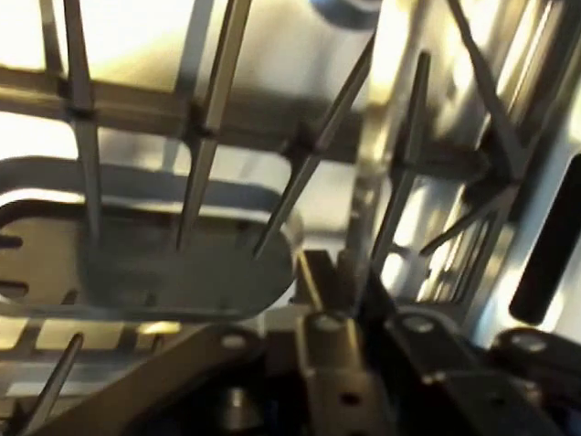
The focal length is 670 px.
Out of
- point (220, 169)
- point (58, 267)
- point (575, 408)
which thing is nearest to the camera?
point (575, 408)

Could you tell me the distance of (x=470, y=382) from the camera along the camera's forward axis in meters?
0.106

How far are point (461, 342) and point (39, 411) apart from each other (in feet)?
1.167

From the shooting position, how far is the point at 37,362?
1.564 ft

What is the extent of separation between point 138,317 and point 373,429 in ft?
1.321

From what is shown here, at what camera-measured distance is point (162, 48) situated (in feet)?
1.439

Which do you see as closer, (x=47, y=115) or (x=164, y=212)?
(x=47, y=115)

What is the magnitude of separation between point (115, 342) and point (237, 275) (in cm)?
10.7

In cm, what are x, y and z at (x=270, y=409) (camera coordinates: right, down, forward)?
(-0.4, 3.5, 12.3)

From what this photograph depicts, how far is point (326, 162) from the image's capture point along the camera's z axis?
0.477 metres

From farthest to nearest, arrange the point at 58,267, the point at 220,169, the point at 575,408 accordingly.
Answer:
the point at 220,169, the point at 58,267, the point at 575,408

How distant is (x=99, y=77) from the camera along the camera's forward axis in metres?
0.426

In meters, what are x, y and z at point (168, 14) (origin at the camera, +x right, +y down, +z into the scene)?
(-0.080, -0.133, 0.432)

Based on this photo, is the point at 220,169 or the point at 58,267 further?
the point at 220,169

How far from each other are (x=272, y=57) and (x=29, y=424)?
0.992ft

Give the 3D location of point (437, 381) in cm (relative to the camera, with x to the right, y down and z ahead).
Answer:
(2.2, 2.6, 10.8)

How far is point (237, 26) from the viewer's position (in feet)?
1.244

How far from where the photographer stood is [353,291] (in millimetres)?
151

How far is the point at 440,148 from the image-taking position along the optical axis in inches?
19.10

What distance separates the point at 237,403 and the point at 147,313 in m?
0.367

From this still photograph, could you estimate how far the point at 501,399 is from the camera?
10.2cm

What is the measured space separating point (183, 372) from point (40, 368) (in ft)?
1.363

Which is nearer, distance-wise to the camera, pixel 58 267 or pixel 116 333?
pixel 58 267
